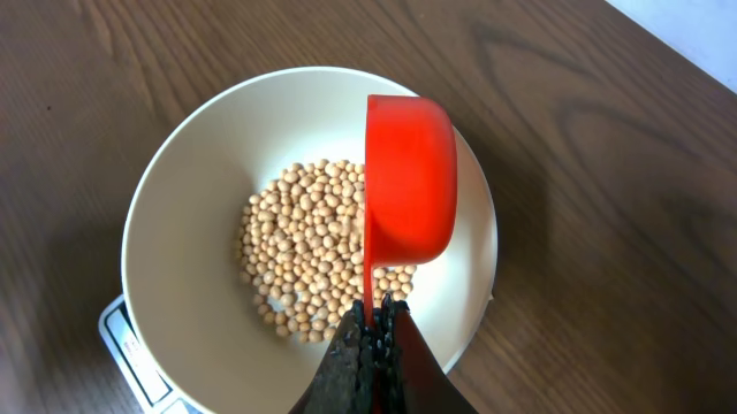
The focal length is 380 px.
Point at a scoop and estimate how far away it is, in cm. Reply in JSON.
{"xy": [410, 138], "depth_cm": 10.4}
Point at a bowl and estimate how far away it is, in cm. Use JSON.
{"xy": [285, 120], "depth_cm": 21.2}
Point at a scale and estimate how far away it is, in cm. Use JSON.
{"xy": [159, 397], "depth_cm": 23.0}
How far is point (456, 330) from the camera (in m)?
0.156
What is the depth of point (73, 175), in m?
0.294
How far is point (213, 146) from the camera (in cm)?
19.9
